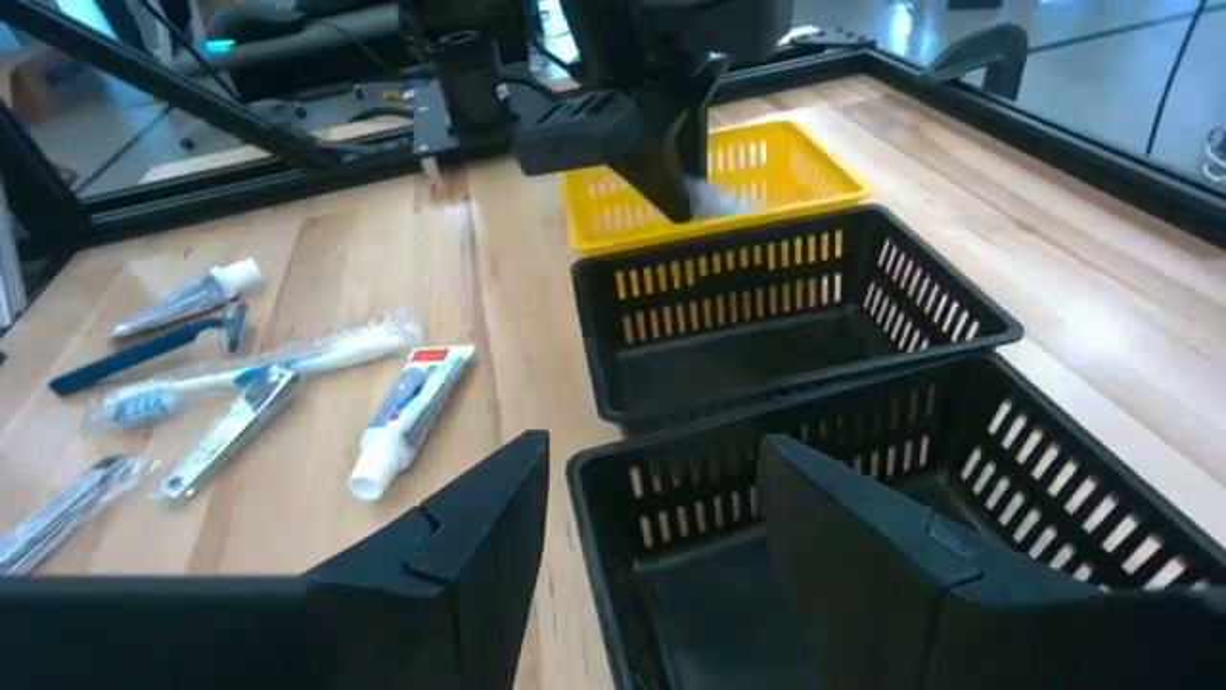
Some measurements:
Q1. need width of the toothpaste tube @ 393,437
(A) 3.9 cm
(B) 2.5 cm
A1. B

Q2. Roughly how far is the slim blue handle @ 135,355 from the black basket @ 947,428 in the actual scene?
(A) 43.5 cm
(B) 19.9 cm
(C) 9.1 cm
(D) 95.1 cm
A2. A

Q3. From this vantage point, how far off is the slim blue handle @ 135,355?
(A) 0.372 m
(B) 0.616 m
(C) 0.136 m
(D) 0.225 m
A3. A

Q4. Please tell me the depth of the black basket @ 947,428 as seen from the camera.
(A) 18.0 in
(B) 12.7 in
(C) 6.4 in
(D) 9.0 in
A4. D

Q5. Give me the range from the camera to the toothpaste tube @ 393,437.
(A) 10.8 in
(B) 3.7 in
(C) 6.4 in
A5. A

